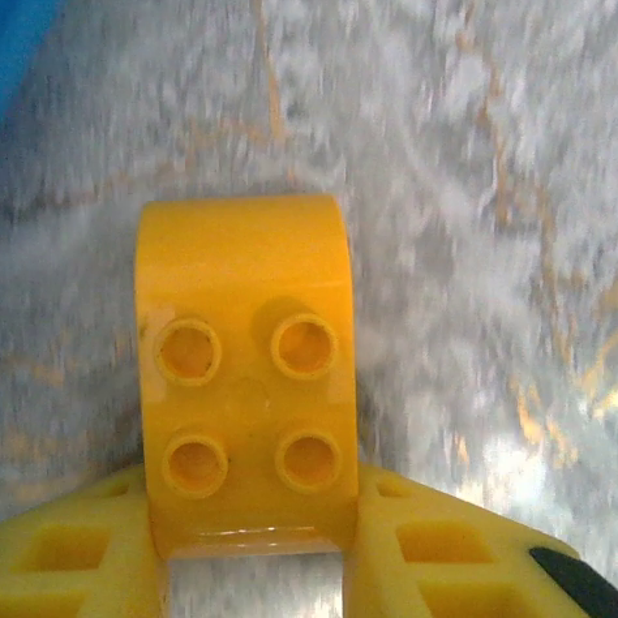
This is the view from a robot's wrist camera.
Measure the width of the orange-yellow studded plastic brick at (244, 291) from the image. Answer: 3.0cm.
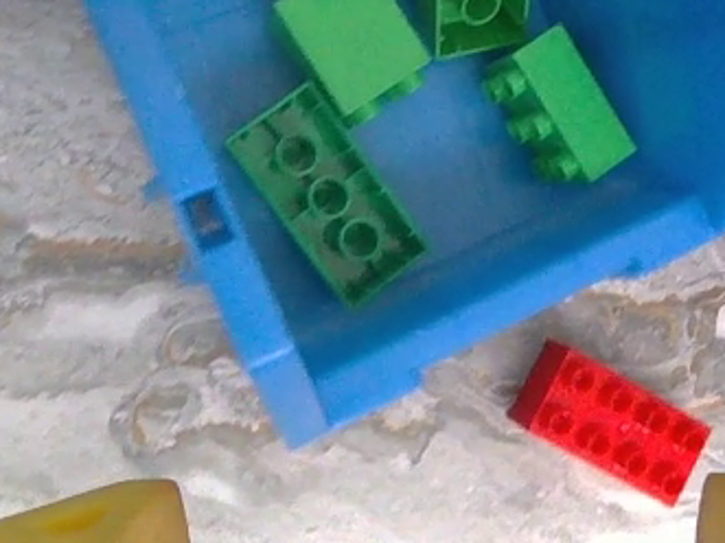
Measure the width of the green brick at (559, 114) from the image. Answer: 3.2cm.
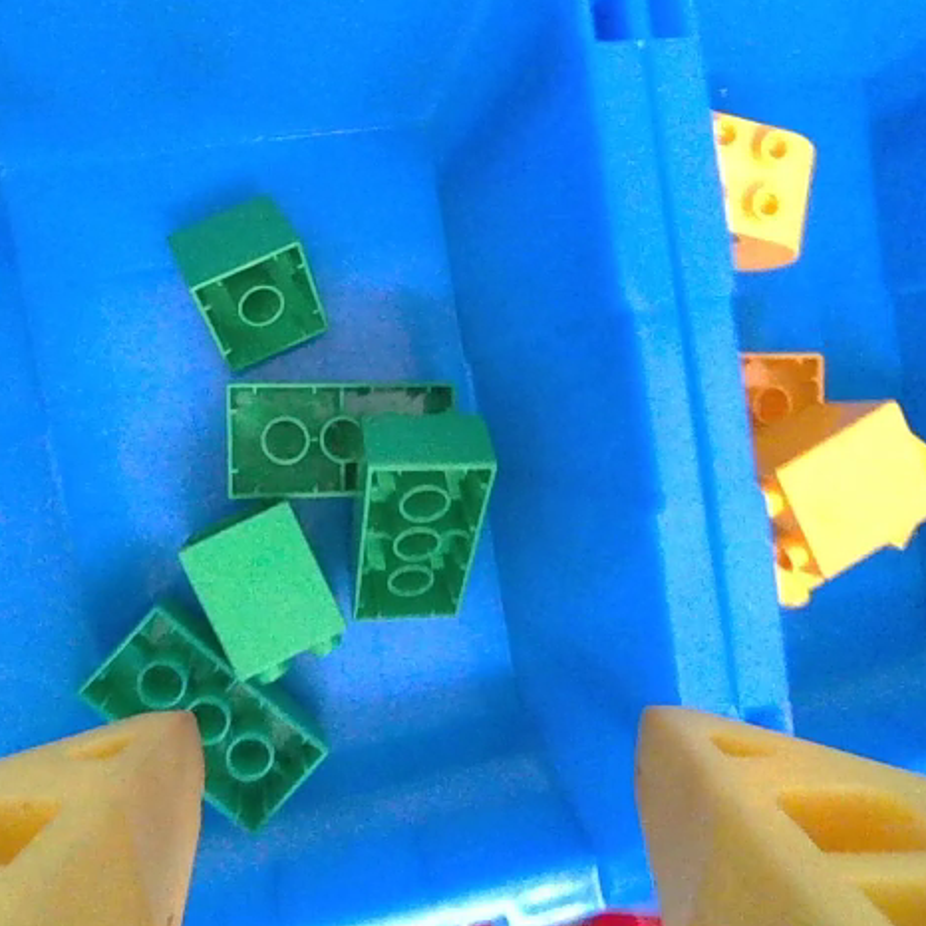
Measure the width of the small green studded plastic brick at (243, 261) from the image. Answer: 3.2cm.
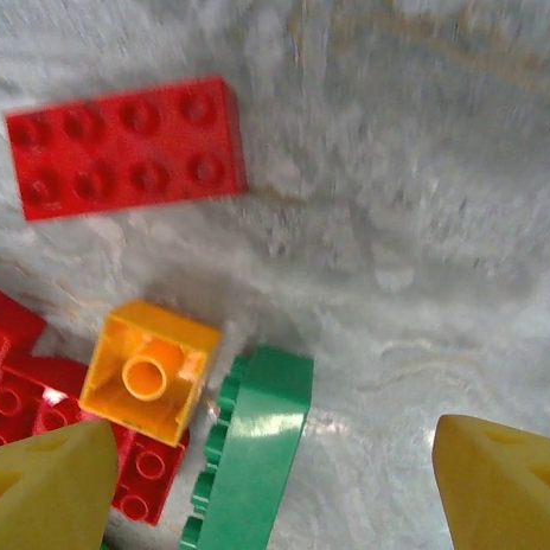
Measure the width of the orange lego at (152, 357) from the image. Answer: 3.3cm.
